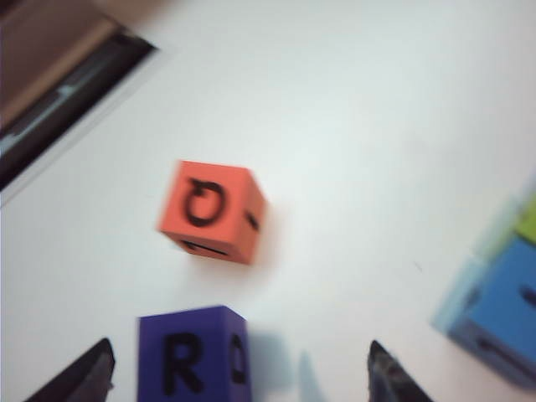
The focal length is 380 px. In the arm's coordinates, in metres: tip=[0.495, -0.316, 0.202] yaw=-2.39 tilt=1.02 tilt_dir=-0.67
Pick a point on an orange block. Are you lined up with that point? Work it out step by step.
Orange block: at (214, 212)
Spot straight below the gripper: (320, 388)
Offset right in the image: about -0.053 m
Offset up in the image: about 0.094 m
Image right, in the arm's axes = (cos(yaw), sin(yaw)) = (cos(-2.39), sin(-2.39)) = (-0.731, -0.683)
Image up, in the arm's axes = (-sin(yaw), cos(yaw)) = (0.683, -0.731)
Move = offset right * image right + offset up * image up = -0.053 * (-0.731, -0.683) + 0.094 * (0.683, -0.731) = (0.103, -0.033) m
Goal = tip + move = (0.495, -0.316) + (0.103, -0.033) = (0.598, -0.349) m
Distance to move = sqrt(0.103^2 + (-0.033)^2) = 0.108 m
Lined up (within 0.02 m)? 0.108 >= 0.02, so no
